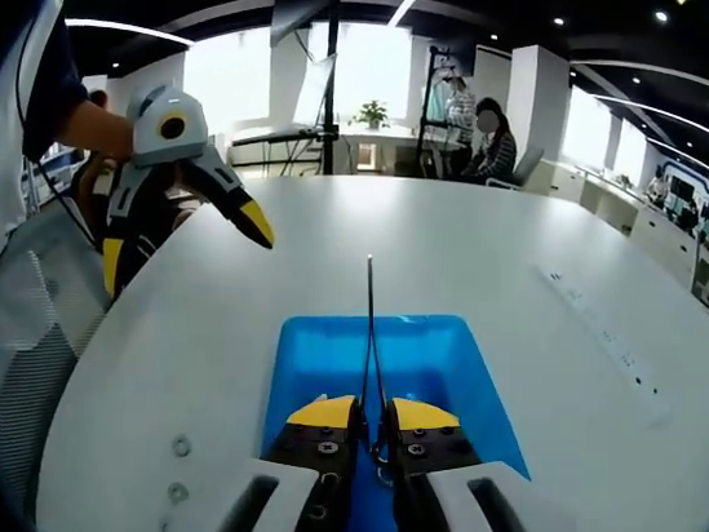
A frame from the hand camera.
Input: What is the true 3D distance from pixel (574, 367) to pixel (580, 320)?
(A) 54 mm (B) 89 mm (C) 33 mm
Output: B
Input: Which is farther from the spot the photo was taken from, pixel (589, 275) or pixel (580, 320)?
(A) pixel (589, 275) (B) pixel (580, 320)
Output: A
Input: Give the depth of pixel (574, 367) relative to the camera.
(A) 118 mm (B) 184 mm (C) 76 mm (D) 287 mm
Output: B
